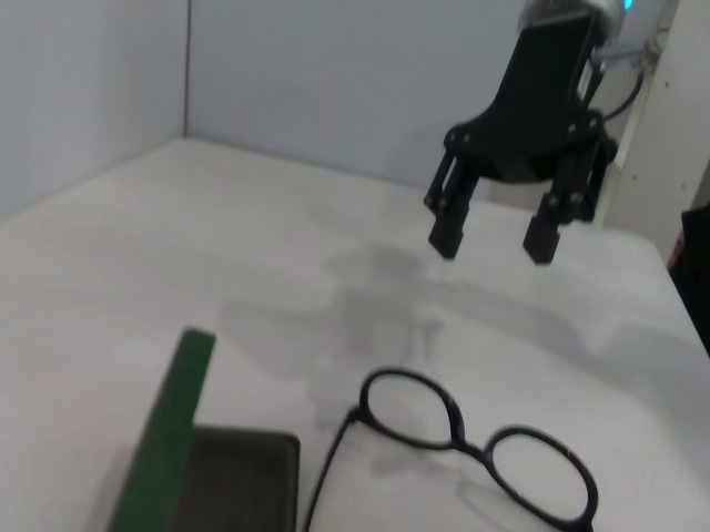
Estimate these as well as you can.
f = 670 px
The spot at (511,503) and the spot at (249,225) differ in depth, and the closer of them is the spot at (511,503).
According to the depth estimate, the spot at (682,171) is 1626 mm from the camera.
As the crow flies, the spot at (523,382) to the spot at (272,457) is 205 mm.
